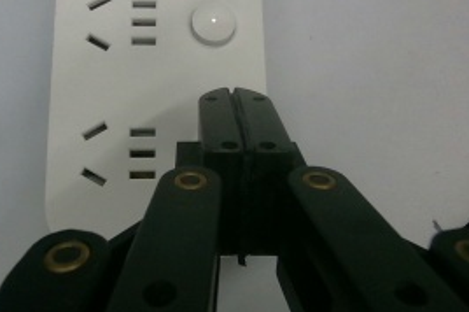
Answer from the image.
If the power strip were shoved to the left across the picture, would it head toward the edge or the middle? the edge
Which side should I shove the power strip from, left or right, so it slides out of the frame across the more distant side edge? left
